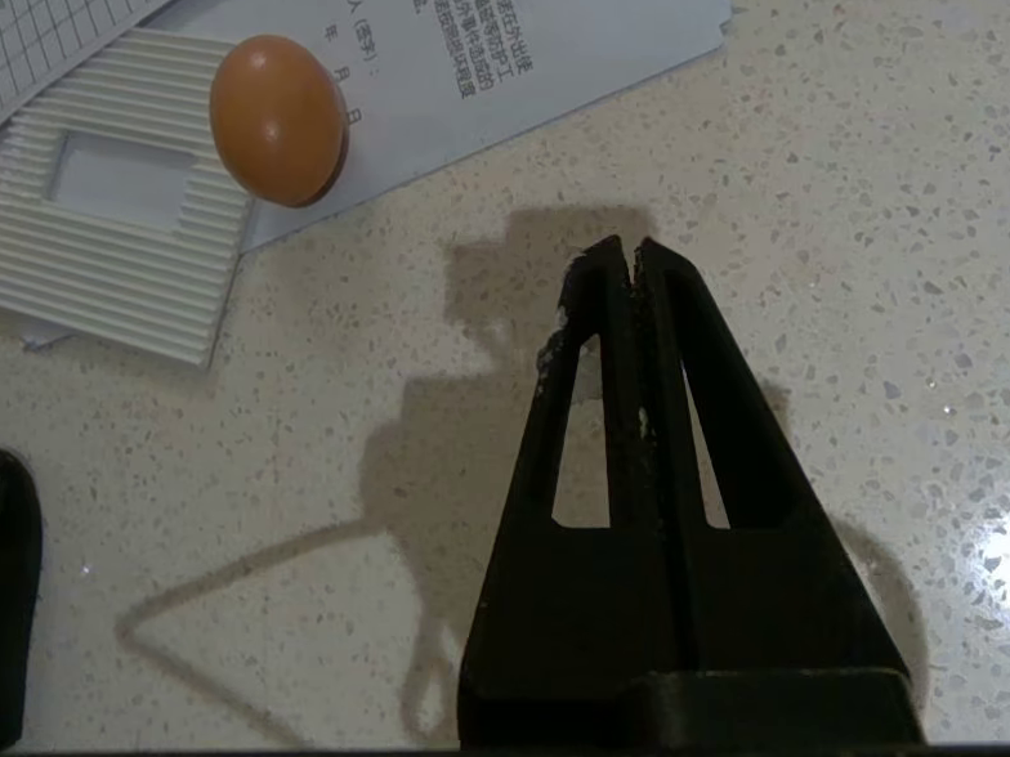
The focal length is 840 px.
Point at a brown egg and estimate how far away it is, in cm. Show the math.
Location: (273, 95)
Edge pixels: (276, 36), (276, 202)
Size in the image = 202 - 36 = 166 px
Actual size ≈ 5.8 cm
Distance from the camera = focal length * actual size / size in the image = 840 * 5.8 / 166 = 29.3 cm
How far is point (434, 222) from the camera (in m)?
0.30
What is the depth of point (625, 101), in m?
0.29
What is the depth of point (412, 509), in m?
0.29
